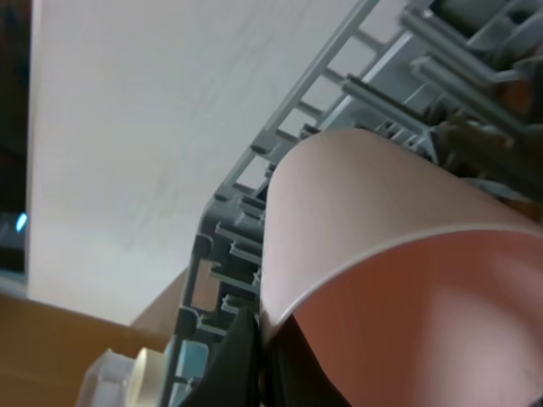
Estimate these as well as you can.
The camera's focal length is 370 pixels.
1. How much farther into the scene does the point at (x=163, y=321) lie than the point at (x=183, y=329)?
49.6cm
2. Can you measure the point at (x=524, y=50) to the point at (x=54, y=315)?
141.2cm
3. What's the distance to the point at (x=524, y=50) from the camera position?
22.9cm
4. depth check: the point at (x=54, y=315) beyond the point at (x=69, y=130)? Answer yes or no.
yes
